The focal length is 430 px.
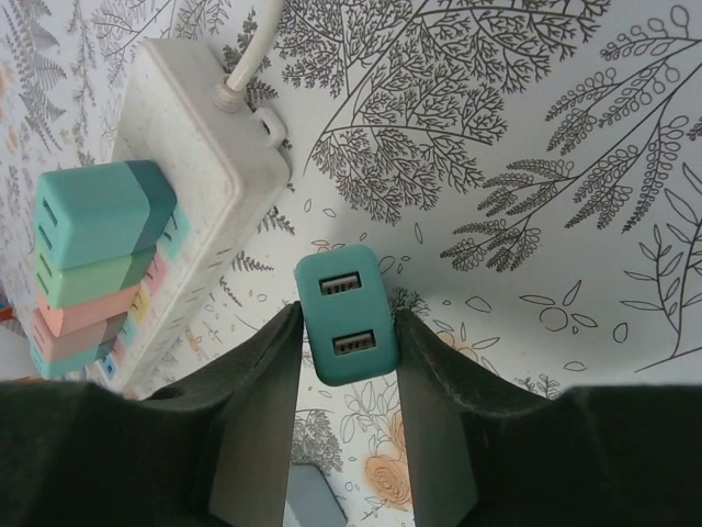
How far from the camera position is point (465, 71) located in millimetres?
124

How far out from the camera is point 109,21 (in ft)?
0.781

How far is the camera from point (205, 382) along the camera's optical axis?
82 millimetres

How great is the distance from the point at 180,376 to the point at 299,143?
0.792ft

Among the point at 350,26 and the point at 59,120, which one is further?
the point at 59,120

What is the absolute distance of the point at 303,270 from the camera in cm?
13.5

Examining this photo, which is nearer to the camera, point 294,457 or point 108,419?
point 108,419

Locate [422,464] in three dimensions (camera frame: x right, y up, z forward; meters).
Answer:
(0.015, -0.043, 0.092)

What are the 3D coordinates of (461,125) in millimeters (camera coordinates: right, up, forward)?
(33, 41, 129)

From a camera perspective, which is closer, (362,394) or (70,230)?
(70,230)

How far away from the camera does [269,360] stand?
0.095 meters

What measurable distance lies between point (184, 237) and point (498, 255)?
0.138 m

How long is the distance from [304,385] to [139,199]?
0.400 ft

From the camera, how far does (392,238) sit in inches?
6.29

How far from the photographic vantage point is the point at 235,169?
0.162 metres

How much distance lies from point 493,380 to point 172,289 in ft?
0.607

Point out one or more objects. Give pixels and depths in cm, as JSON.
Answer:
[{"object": "teal plug", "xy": [343, 313], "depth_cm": 13.2}, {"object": "floral worktop", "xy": [527, 164], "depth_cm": 12.1}, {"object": "white power strip", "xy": [187, 143], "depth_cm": 17.1}]

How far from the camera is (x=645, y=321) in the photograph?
0.114 meters
